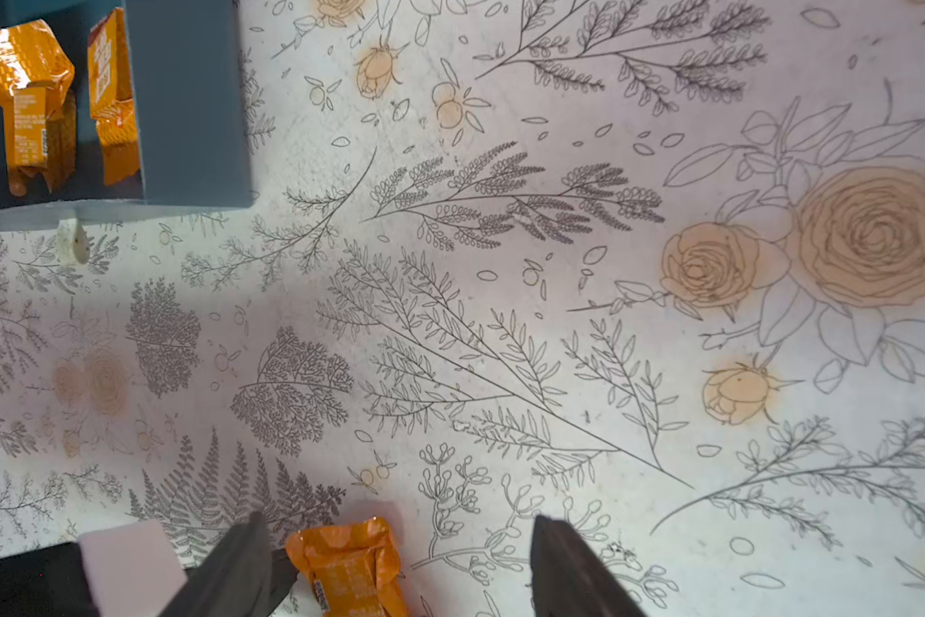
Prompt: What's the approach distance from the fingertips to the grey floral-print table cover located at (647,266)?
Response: Looks like 9 cm.

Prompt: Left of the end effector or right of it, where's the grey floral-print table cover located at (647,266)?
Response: Going by the photo, right.

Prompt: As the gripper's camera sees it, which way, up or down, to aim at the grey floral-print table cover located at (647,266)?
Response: That's a move up.

